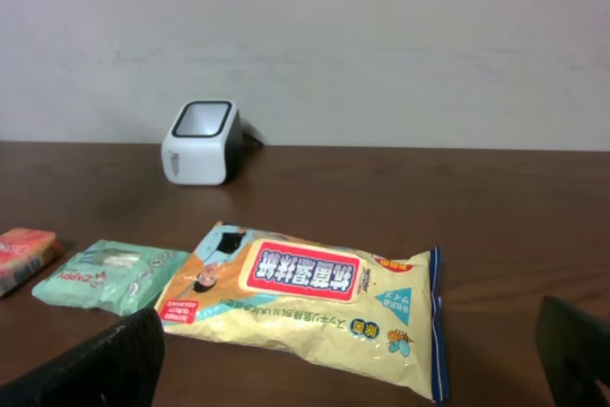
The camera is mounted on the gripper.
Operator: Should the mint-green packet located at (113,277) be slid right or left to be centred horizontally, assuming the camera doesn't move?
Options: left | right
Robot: right
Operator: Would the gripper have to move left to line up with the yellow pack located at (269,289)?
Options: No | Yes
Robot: Yes
